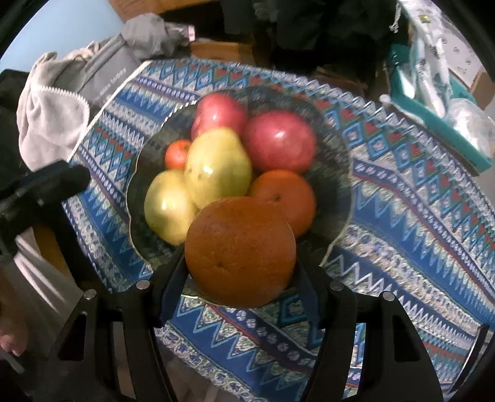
The big orange @ column 239, row 252 has a width of 58 millimeters.
Comparing the big orange @ column 239, row 252 with the upright yellow-green pear @ column 216, row 167, the object at greater depth is the upright yellow-green pear.
Measured point to point, the big orange @ column 239, row 252 and the upright yellow-green pear @ column 216, row 167 are 80 millimeters apart.
